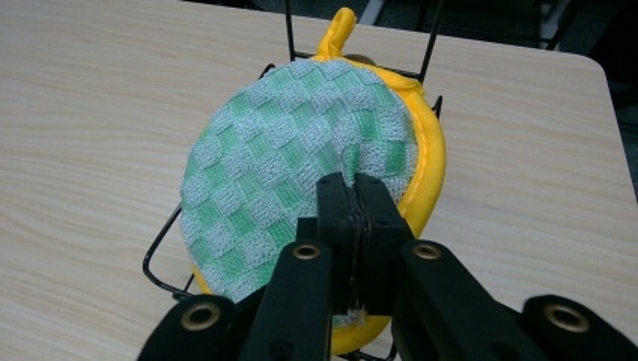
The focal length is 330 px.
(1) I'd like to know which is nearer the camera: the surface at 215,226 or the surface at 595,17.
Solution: the surface at 215,226
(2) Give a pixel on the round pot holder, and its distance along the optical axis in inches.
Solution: 286,151, 4.8 inches
